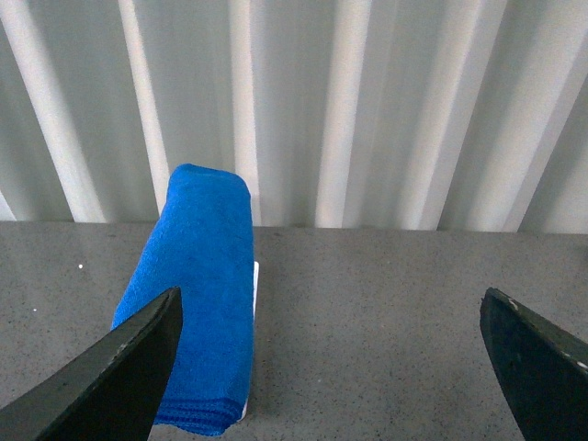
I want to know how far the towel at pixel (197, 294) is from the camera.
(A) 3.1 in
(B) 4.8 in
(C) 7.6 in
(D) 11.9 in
D
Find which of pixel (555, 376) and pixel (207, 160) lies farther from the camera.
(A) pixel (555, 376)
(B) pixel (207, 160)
B
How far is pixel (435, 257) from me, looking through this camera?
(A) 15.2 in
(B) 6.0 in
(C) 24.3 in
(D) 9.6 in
C
